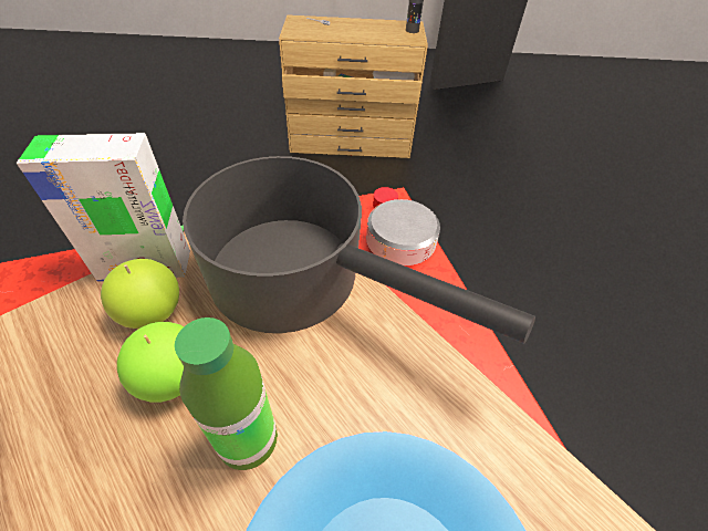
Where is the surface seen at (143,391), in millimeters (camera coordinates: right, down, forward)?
(-170, 101, 340)

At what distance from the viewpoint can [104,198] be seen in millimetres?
379

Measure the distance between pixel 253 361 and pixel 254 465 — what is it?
4.62 inches

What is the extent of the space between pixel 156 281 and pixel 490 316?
0.298 metres

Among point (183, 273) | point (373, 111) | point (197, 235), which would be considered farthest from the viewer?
point (373, 111)

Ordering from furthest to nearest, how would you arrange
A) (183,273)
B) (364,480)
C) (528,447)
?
(183,273)
(528,447)
(364,480)

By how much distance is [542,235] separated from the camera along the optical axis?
184.3cm

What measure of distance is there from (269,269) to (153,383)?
0.178 meters

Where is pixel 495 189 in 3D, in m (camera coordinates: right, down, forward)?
(0.679, -0.365, 2.035)

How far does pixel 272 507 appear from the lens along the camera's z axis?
313mm

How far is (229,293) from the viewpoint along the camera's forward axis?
388 mm

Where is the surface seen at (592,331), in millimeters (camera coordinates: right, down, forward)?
(860, 238, 1527)

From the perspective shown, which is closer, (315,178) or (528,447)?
(528,447)

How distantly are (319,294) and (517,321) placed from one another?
17.9 centimetres

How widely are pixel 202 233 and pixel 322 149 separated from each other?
178.6cm

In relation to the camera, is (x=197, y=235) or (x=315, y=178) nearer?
(x=197, y=235)

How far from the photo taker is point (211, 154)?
214.2 centimetres

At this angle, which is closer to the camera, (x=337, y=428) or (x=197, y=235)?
(x=337, y=428)

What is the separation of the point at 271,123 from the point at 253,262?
6.736ft

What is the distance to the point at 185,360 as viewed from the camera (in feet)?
0.752

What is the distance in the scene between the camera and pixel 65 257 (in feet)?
1.590

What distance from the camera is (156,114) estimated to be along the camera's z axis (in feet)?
7.765

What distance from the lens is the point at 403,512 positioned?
12.77 inches
